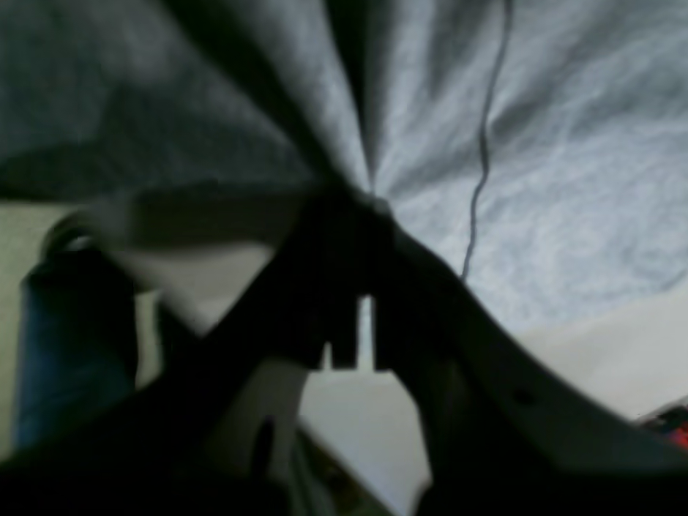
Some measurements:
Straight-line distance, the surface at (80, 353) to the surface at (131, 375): 83 mm.
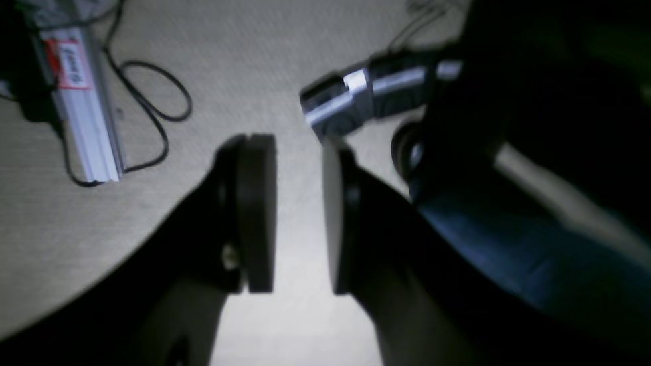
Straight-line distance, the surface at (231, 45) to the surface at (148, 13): 145 mm.
